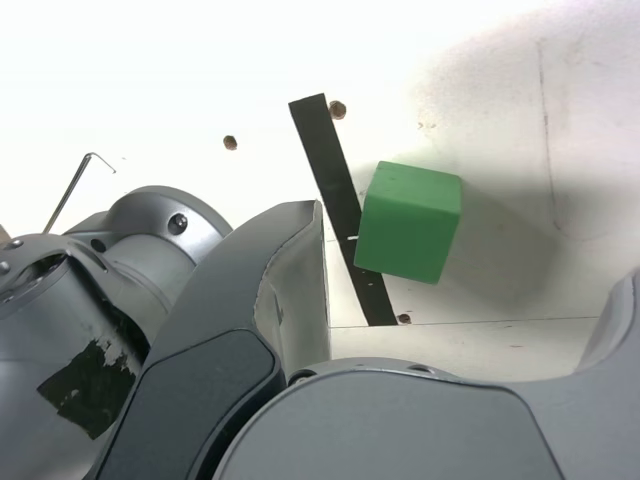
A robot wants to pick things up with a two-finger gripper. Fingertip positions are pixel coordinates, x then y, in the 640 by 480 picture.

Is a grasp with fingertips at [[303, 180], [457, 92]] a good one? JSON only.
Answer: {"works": false, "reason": "slips"}

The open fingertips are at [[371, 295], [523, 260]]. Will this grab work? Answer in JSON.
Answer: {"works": false, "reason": "misses"}

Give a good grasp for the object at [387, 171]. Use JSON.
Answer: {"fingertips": [[348, 197], [472, 223]]}

